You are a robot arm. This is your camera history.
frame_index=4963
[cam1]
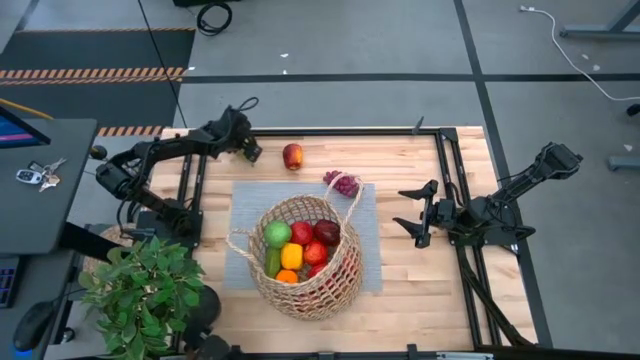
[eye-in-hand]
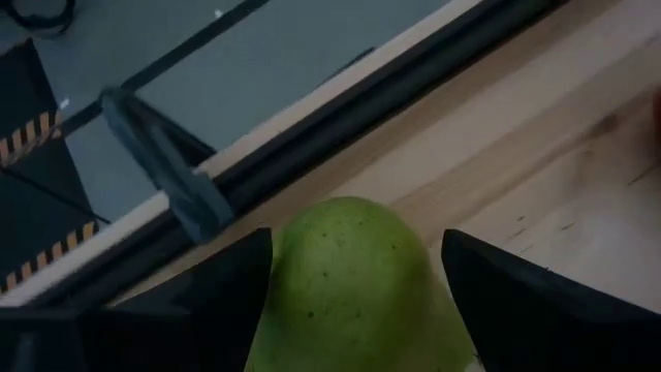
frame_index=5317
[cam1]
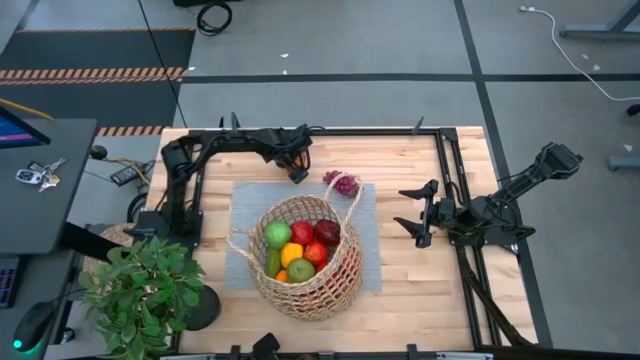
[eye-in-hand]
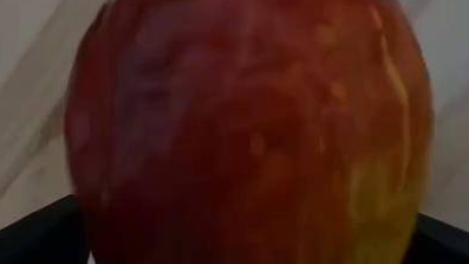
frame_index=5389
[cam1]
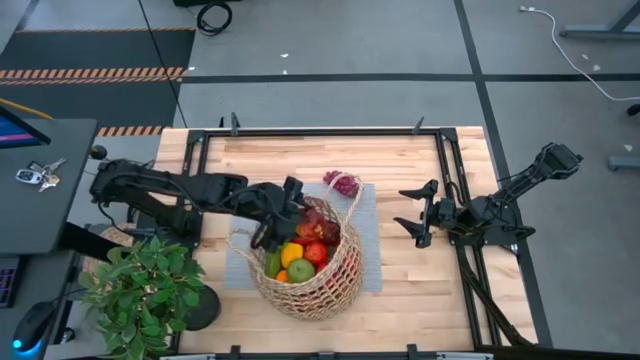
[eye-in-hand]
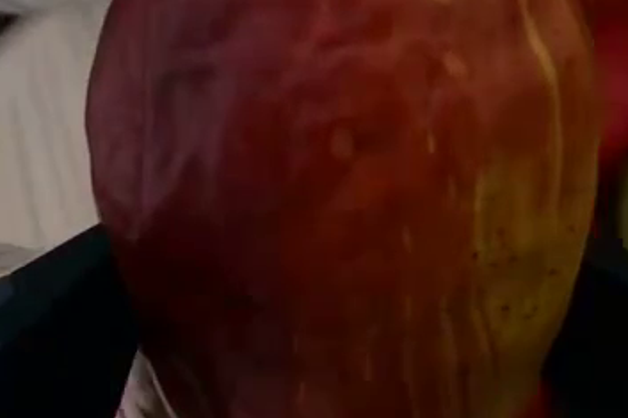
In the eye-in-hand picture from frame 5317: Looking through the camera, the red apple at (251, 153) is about 0.06 m away.
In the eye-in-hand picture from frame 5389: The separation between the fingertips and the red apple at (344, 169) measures 0.05 m.
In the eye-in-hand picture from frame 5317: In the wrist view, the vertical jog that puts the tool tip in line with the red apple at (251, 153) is 0.03 m up.
